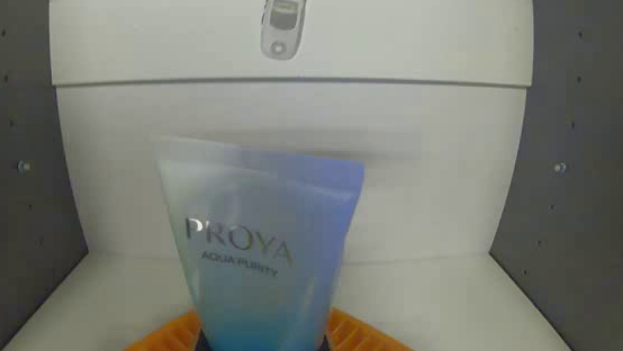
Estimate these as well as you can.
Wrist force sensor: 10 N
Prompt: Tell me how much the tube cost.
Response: I can't tell the tube's price from this photo.

Prompt: From where the camera is, is the spot at (170, 155) the more distant one compared to the small flip phone at (283, 23)?
Response: No

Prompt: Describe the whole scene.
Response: A pale tube that shades into blue, printed with PROYA AQUA PURITY, stands in front of orange parts at the bottom edge. Behind it is a plain white surface with grey panels on both sides. What looks like a small silver phone is at the top.

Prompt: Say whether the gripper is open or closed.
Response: I can't tell for certain, because the tube in front hides the space between the orange fingers.

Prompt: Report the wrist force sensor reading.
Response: The wrist force sensor reads 10 N.

